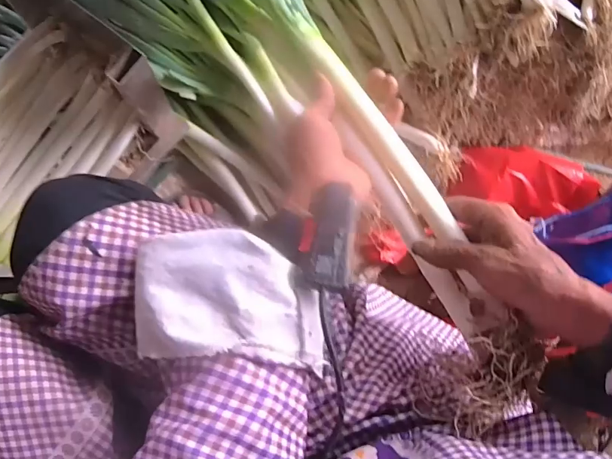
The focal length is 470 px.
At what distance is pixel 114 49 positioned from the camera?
555mm

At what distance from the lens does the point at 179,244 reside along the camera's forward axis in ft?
0.93

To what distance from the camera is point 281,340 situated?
0.29m

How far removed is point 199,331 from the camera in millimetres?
271

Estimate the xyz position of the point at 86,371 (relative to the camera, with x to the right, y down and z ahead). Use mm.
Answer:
(-175, 107, 323)

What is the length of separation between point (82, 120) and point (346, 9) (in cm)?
43.6

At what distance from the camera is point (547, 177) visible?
0.76 meters

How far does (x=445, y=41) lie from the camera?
0.61 m

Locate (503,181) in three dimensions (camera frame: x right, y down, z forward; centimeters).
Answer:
(35.0, -8.9, 77.3)

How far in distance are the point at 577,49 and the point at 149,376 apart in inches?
25.57

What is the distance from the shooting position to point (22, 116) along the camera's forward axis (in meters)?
0.55

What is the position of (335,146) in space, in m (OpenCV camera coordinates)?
(0.024, -0.068, 0.379)

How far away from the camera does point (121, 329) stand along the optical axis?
296 millimetres

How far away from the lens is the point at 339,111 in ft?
1.31
